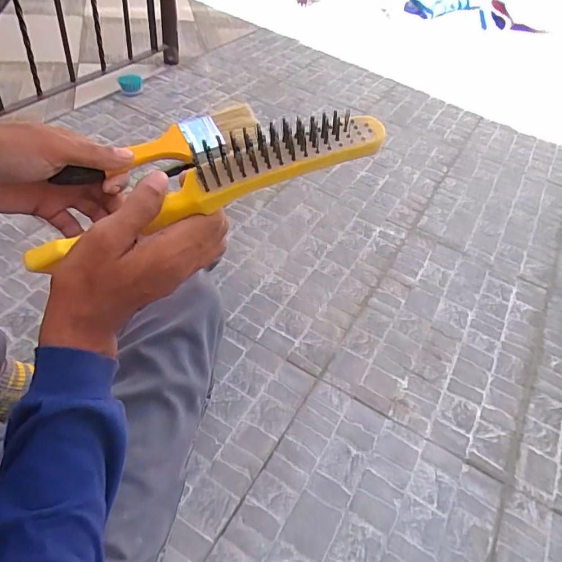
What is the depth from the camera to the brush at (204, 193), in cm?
30.4
